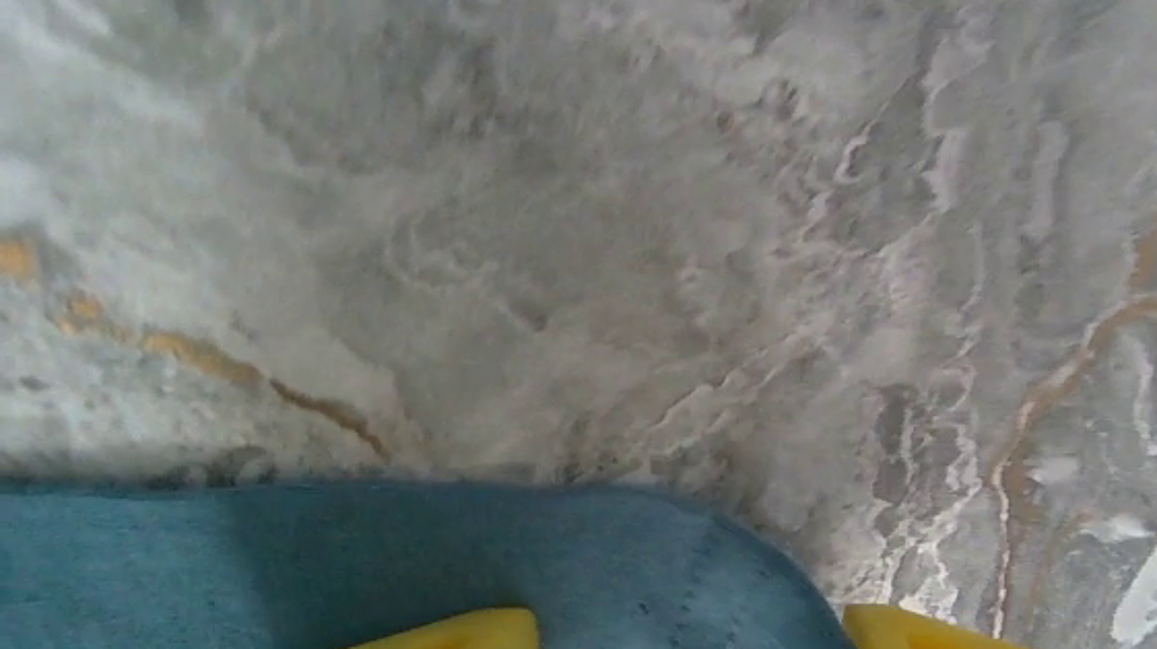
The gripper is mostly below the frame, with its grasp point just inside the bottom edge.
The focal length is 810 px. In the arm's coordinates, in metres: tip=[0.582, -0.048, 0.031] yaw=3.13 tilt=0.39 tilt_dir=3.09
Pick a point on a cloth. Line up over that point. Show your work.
Cloth: pixel (689, 641)
Where the gripper would land: (676, 637)
Gap right in the picture ≈ 0.002 m
Gap up in the picture ≈ -0.001 m
Picture right, in the arm's axes = (cos(yaw), sin(yaw)) = (cos(3.13), sin(3.13)) = (-1.000, 0.012)
Picture up, in the arm's axes = (-sin(yaw), cos(yaw)) = (-0.012, -1.000)
Move = gap right × picture right + gap up × picture up = 0.002 × (-1.000, 0.012) + (-0.001) × (-0.012, -1.000) = (-0.002, 0.001) m
New position = tip + move = (0.582, -0.048) + (-0.002, 0.001) = (0.580, -0.047) m
Distance to move = √((-0.002)² + 0.001²) = 0.002 m
Lined up to begin with (within 0.02 m)? 0.002 < 0.02, so yes
